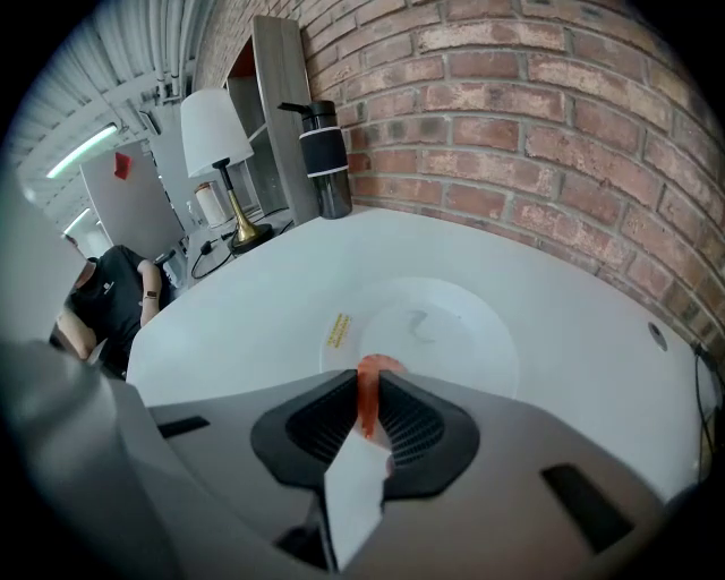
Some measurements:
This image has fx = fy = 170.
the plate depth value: 11.9 cm.
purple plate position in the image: Purple plate not found.
